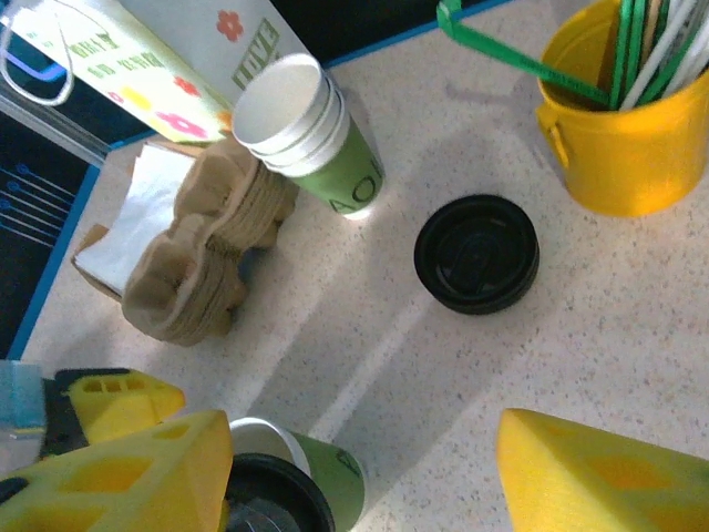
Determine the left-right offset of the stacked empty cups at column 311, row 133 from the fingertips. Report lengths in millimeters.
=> 37 mm left
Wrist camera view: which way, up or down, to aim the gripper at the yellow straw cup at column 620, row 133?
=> up
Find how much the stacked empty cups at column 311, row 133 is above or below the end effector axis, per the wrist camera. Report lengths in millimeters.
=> 19 mm up
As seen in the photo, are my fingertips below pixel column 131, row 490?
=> no
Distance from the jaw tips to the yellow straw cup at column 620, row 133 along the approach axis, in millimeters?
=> ~181 mm
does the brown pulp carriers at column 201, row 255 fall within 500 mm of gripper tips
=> yes
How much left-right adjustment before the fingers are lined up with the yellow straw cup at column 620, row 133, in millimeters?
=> 145 mm right
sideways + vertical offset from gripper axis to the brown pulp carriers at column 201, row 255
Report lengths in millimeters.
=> 149 mm left, then 95 mm down
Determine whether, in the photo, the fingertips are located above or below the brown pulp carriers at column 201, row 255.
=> below
